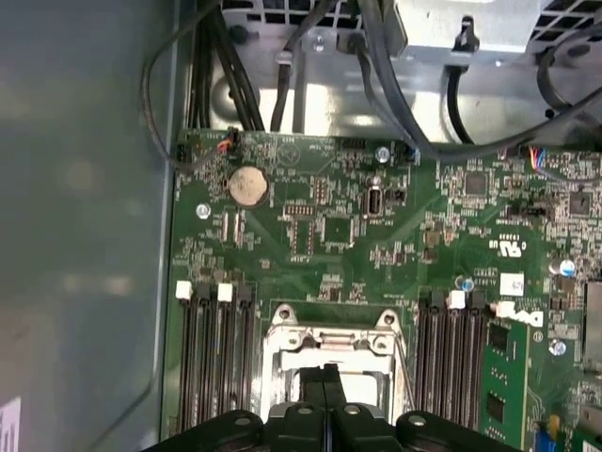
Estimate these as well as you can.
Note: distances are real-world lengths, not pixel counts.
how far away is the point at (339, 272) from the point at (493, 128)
about 0.124 meters
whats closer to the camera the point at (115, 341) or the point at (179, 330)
the point at (115, 341)
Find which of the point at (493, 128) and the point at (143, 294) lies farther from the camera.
the point at (493, 128)
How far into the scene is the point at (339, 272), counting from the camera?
about 0.200 meters
